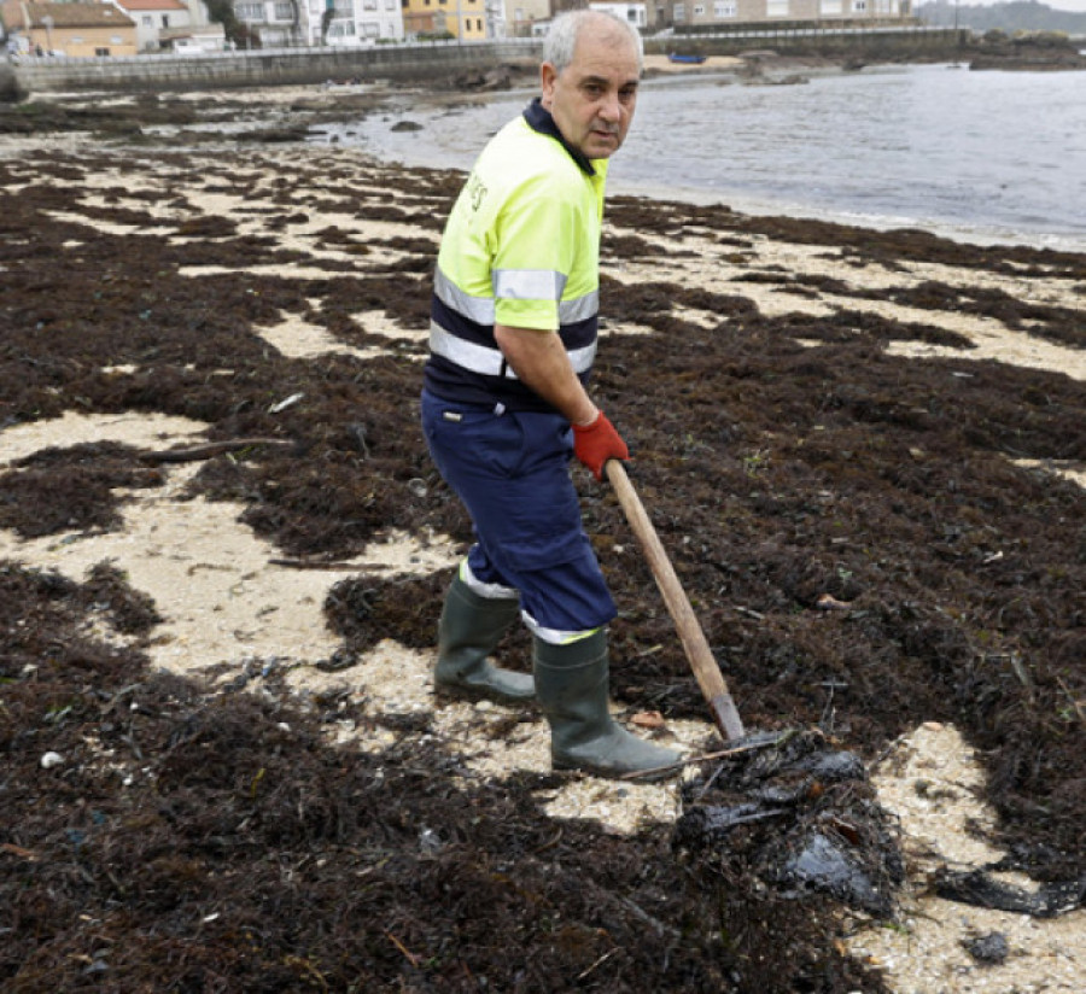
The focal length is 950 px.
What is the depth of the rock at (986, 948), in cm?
238.5
